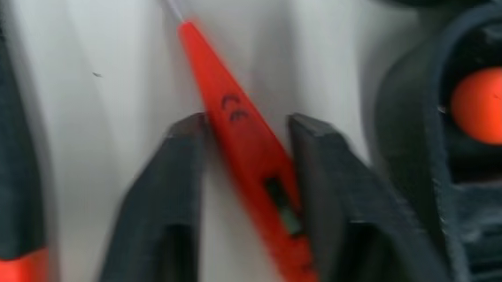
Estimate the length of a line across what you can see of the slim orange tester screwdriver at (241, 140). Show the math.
Actual size ≈ 1.5 cm
Opposite edges: (221, 149), (270, 128)
Apparent size = √((270 − 221)² + (149 − 128)²) = 53 px
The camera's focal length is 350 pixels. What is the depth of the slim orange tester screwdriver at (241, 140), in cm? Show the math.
Depth = focal length × actual size ÷ apparent size = 350 × 1.5 ÷ 53 = 9.9 cm
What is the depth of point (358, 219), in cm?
6.0
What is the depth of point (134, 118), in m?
0.10
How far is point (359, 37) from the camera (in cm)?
11.2
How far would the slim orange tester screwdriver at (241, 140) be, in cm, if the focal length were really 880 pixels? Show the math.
Depth = focal length × actual size ÷ apparent size = 880 × 1.5 ÷ 53 = 24.9 cm
